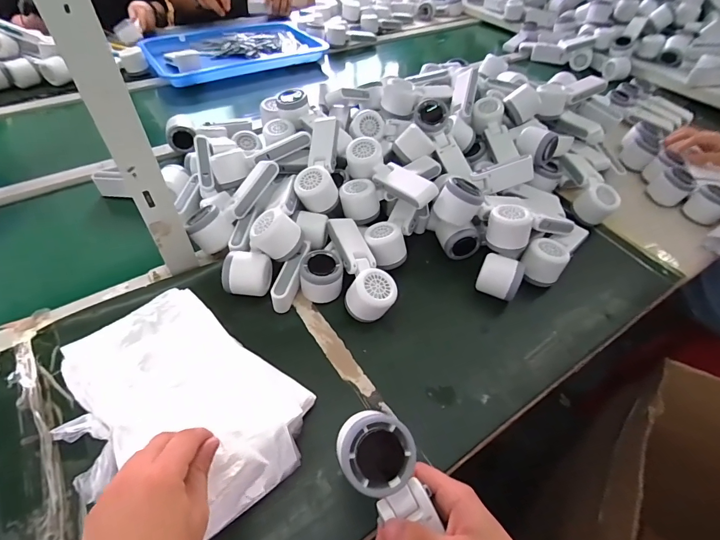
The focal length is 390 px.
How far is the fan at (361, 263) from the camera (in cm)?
55.0
